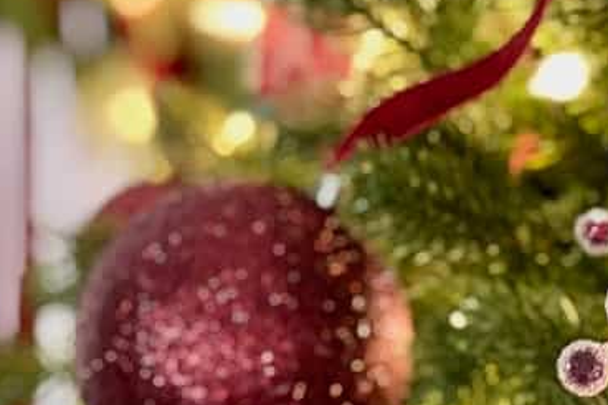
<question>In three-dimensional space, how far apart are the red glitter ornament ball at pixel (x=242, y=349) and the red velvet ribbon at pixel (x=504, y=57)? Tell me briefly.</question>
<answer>~102 millimetres</answer>
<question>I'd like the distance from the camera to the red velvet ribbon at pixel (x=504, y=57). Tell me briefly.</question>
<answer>Estimated at 645 millimetres.</answer>
